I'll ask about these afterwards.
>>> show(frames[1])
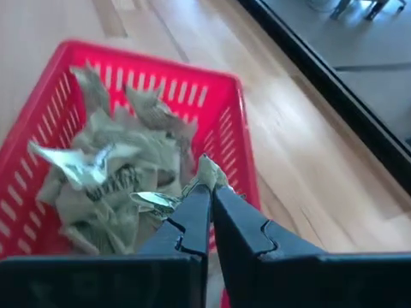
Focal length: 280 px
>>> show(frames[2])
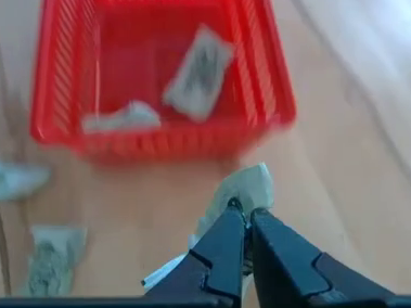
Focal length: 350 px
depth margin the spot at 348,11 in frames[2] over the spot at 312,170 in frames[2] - 57 mm
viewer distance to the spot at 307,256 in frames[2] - 73 mm
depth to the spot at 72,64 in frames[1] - 161 mm
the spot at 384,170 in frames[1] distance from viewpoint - 260 mm
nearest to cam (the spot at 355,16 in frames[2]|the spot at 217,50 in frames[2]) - the spot at 217,50 in frames[2]
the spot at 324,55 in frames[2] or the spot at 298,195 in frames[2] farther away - the spot at 324,55 in frames[2]
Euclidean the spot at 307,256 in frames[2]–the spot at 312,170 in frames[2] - 139 mm
